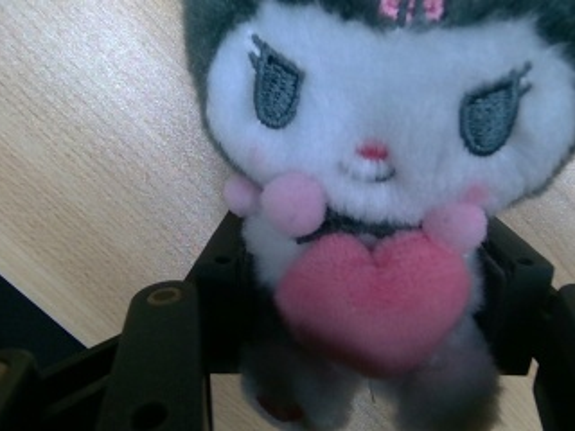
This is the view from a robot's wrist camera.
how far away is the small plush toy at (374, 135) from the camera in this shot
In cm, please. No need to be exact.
~6 cm
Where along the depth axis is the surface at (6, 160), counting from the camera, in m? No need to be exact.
~0.11 m
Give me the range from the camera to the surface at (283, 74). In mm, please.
~57 mm
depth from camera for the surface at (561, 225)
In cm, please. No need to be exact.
~10 cm
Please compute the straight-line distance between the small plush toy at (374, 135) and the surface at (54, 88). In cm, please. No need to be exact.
~9 cm
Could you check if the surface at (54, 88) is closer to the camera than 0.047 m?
no
